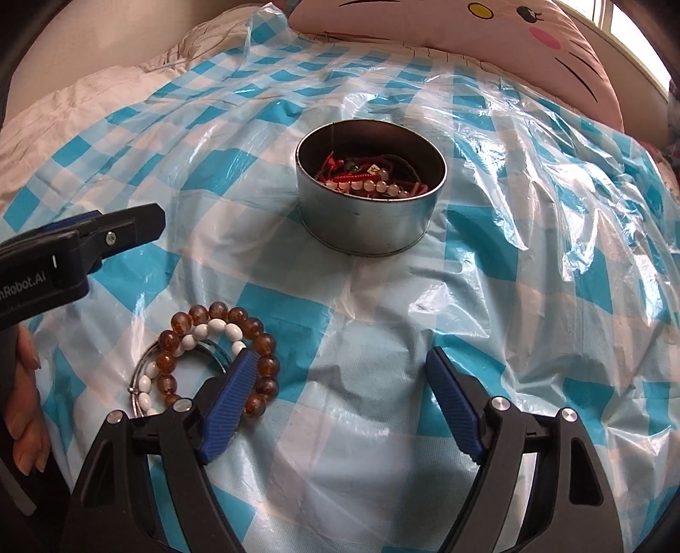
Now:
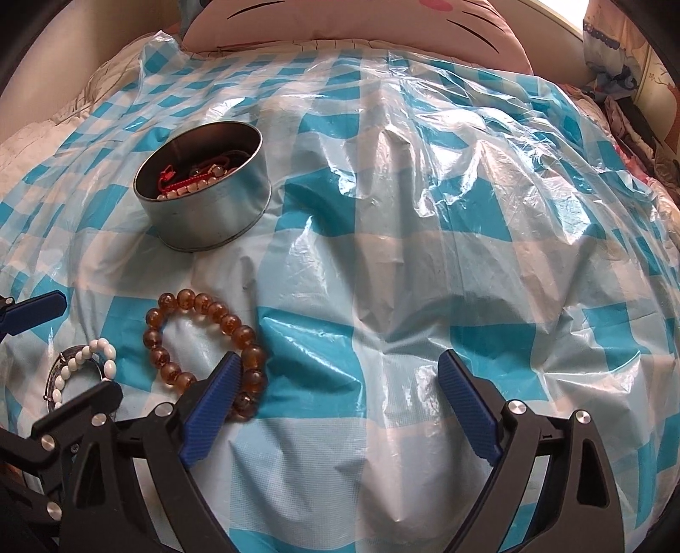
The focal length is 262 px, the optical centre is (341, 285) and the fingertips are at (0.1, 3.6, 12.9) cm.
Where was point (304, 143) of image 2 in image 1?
[463, 171]
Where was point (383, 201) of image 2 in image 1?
[536, 256]
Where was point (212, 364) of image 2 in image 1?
[382, 380]
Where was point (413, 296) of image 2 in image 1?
[549, 348]
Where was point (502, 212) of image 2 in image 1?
[609, 286]
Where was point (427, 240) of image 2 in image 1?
[566, 302]
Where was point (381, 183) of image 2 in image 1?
[534, 237]
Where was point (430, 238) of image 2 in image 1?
[568, 301]
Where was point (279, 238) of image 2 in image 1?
[450, 268]
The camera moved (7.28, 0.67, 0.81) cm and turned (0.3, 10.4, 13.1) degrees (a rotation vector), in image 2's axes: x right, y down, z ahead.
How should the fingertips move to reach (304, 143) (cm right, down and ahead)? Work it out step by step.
Same point in image 1: (463, 171)
Lens distortion: too large to triangulate
Depth ~ 19.3 cm
Right of the camera ~ -3.1 cm
Down from the camera ~ -11.7 cm
Offset = (right, down, depth) - fingertips = (-3.1, -11.7, 19.3) - (0.1, 3.6, 12.9) = (-3.2, -15.3, 6.4) cm
Is that point where the fingertips would close? no
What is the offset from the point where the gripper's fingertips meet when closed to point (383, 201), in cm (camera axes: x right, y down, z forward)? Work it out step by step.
Same point in image 1: (536, 256)
Lens distortion: too large to triangulate
Depth ~ 15.7 cm
Right of the camera ~ 2.6 cm
Down from the camera ~ -5.3 cm
Offset = (right, down, depth) - fingertips = (2.6, -5.3, 15.7) - (0.1, 3.6, 12.9) = (2.5, -8.9, 2.8) cm
Is that point where the fingertips would close? no
